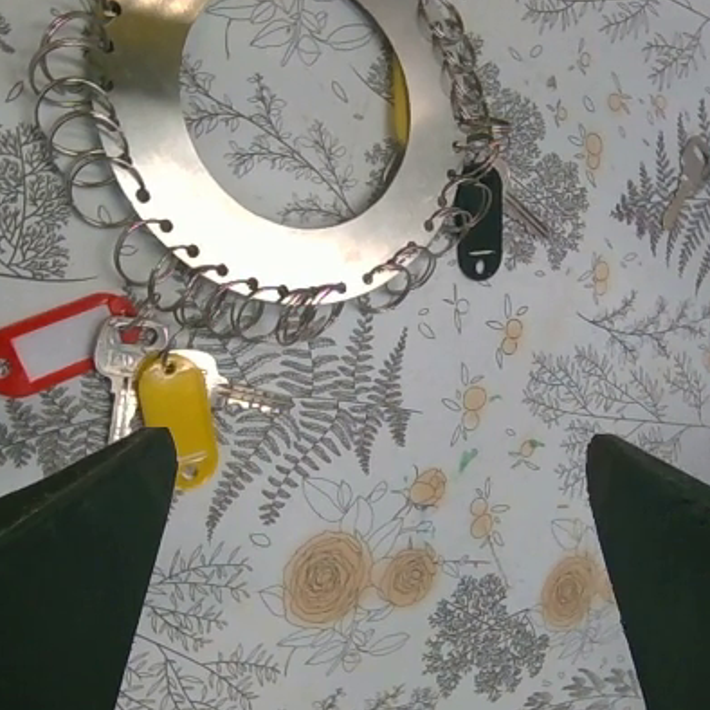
To reach the black-tagged key near <476, 220> from the image centre, should the gripper move towards or away from the image's right edge? towards
If the camera had to face away from the black-tagged key near <476, 220>, which way would it rotate, left or right? left
